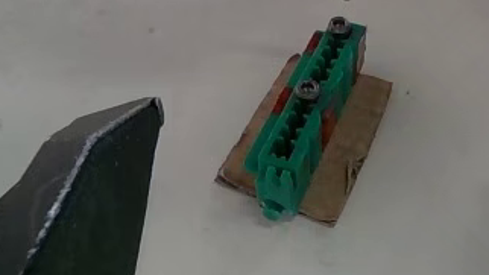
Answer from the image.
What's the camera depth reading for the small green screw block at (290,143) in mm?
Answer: 125 mm
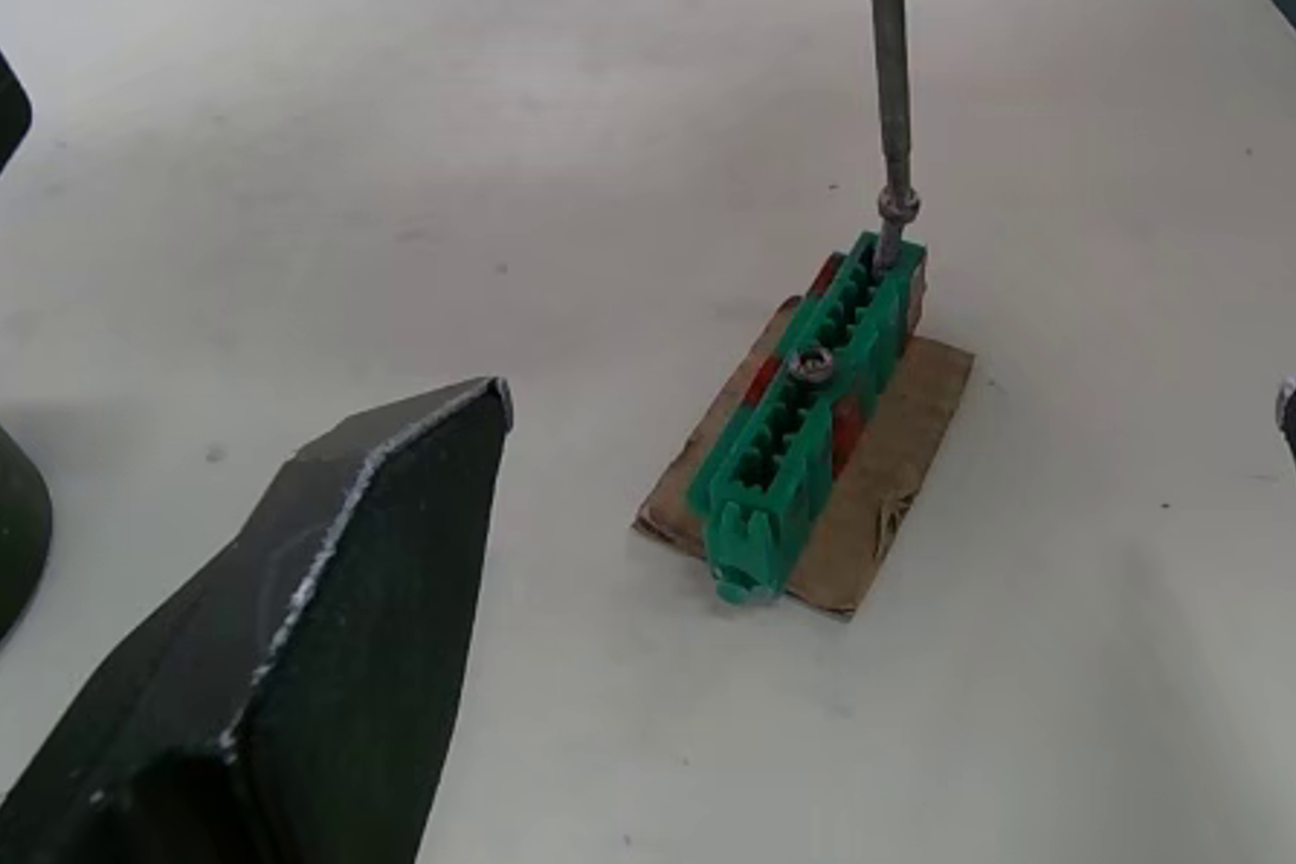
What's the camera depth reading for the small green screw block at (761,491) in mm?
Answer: 124 mm
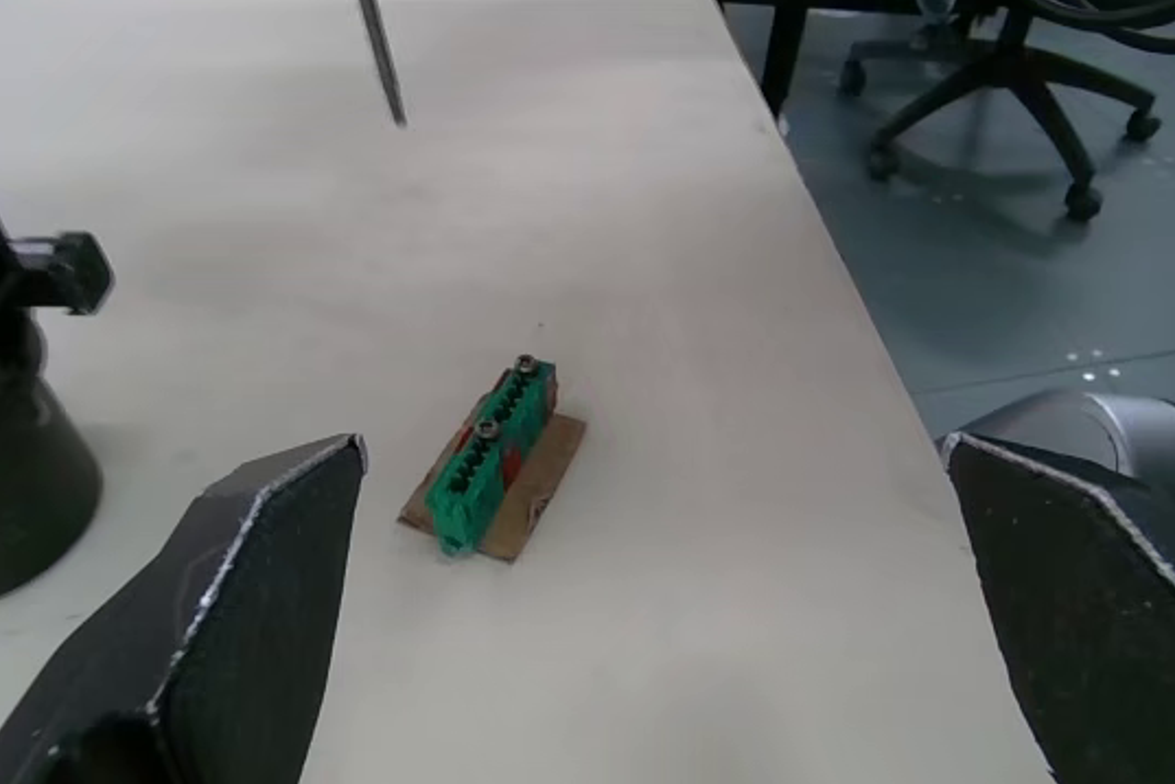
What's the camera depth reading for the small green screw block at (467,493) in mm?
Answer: 175 mm
